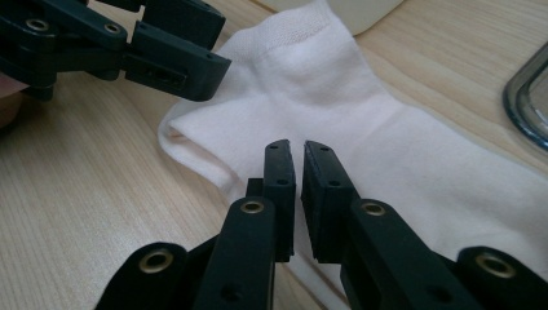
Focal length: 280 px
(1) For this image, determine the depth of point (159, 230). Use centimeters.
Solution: Close to 12.0 centimeters.
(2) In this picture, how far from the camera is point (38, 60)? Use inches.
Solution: The camera is 3.2 inches from point (38, 60).
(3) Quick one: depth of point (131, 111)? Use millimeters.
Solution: Approximately 155 millimeters.
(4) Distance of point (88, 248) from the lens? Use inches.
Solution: Roughly 4.7 inches from the viewpoint.
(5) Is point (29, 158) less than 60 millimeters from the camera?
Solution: no
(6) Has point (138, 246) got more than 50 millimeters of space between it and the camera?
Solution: yes
